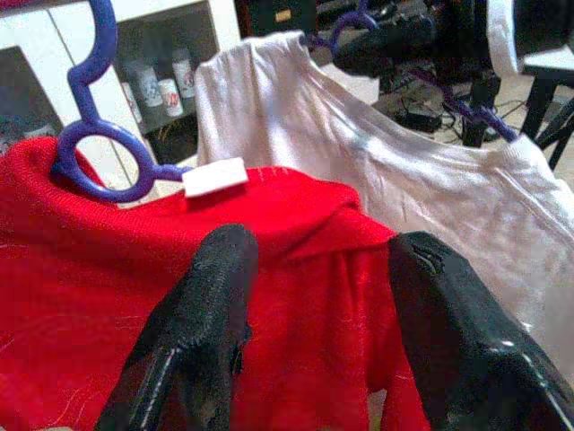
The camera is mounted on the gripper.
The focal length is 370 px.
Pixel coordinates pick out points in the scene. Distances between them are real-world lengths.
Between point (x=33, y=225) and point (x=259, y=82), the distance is 20.9cm.
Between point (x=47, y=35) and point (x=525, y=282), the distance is 70.7cm.
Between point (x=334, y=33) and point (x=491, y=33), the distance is 11.5cm.
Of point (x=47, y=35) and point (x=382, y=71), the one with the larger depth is point (x=47, y=35).
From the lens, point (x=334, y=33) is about 26.6cm away.
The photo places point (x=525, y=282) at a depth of 28.2cm.
